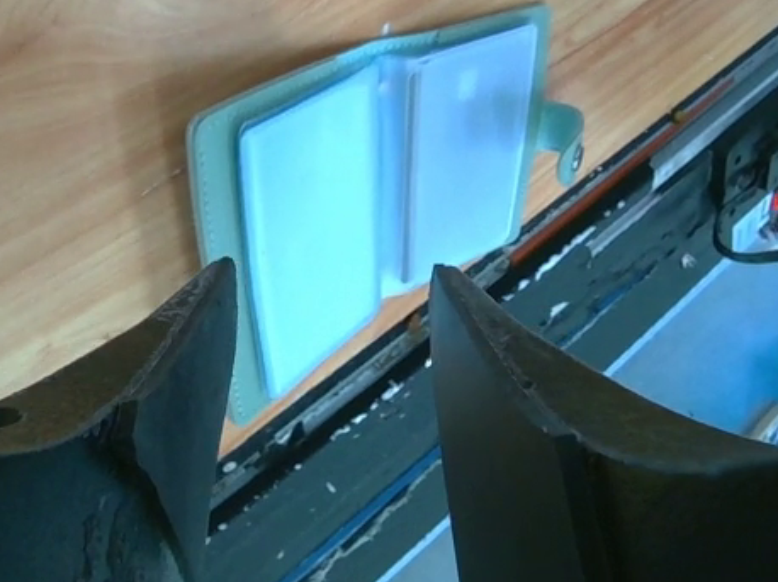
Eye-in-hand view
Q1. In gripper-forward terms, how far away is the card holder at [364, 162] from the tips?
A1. Approximately 7.7 centimeters.

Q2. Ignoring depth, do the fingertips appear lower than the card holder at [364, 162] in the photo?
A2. Yes.

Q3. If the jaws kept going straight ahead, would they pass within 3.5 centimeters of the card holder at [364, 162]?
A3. no

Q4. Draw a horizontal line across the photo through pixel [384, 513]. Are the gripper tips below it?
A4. No.

